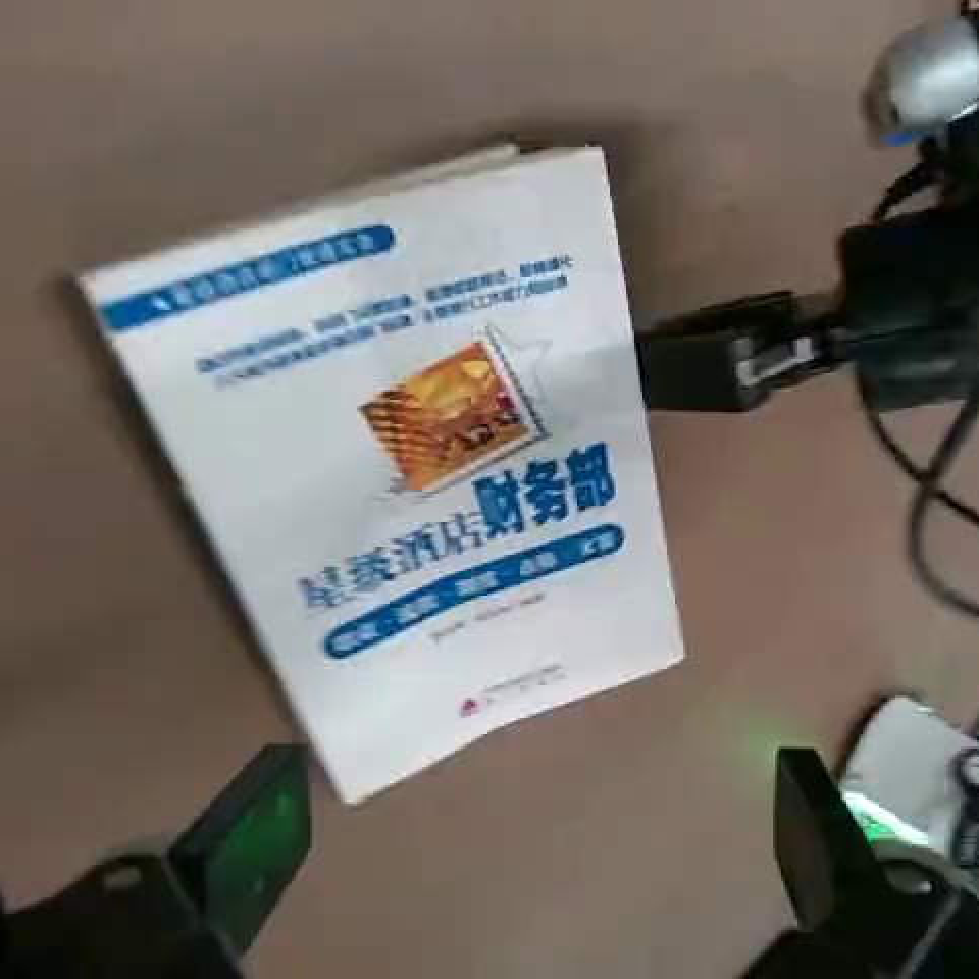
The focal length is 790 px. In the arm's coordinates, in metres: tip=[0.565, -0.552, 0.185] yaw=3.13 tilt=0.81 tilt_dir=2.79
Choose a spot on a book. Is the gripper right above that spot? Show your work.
Book: at (384, 376)
Spot straight below the gripper: (226, 525)
Gap right in the picture: about 0.055 m
Gap up in the picture: about 0.046 m
Picture right, in the arm's axes = (cos(yaw), sin(yaw)) = (cos(3.13), sin(3.13)) = (-1.000, 0.012)
Picture up, in the arm's axes = (-sin(yaw), cos(yaw)) = (-0.012, -1.000)
Move = gap right * picture right + gap up * picture up = 0.055 * (-1.000, 0.012) + 0.046 * (-0.012, -1.000) = (-0.056, -0.045) m
Goal = tip + move = (0.565, -0.552) + (-0.056, -0.045) = (0.509, -0.597) m
Distance to move = sqrt((-0.056)^2 + (-0.045)^2) = 0.072 m
Lined up (within 0.02 m)? 0.072 >= 0.02, so no
